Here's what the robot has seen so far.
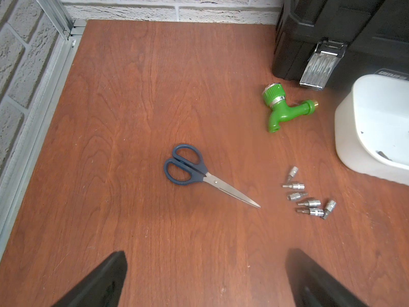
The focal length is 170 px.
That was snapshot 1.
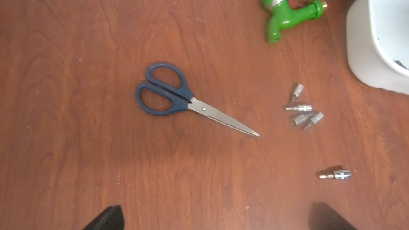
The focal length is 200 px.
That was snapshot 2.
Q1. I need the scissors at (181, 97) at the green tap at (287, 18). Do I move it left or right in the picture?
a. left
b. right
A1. b.

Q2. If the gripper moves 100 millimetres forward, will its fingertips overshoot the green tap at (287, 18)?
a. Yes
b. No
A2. b.

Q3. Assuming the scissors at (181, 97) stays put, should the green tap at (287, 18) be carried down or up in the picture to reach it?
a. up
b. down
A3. b.

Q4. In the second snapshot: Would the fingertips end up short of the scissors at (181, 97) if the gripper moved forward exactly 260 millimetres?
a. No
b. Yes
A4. a.

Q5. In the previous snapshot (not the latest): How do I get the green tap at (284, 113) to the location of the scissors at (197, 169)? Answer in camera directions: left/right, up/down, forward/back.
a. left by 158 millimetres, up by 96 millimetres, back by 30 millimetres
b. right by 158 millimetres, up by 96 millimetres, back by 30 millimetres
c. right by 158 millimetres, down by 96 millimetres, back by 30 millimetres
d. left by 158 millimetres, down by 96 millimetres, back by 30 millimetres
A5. d.

